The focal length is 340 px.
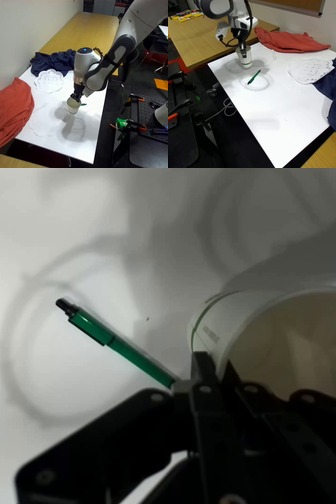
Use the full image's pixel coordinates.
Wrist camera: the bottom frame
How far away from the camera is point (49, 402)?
0.305 meters

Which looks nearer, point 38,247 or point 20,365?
point 38,247

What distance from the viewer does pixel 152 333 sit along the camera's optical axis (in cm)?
29.5

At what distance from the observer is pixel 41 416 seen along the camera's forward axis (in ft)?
1.015

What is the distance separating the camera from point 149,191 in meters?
0.252

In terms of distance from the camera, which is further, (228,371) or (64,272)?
(64,272)

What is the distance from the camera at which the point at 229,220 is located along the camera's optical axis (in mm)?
269

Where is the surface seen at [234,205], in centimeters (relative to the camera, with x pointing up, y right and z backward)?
(10.0, 5.0, -26.6)

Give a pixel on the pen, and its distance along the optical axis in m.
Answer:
[120, 344], 0.290 m

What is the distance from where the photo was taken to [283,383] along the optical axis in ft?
0.731

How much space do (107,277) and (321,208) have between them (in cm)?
17.6

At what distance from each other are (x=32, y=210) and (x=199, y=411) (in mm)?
208

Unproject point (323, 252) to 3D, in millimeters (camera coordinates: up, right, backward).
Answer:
(68, 128, -291)

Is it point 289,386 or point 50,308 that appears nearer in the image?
point 289,386

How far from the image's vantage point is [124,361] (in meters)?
0.300

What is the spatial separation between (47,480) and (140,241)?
0.212 metres

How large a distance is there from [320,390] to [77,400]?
0.204 metres

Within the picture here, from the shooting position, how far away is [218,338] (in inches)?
6.37
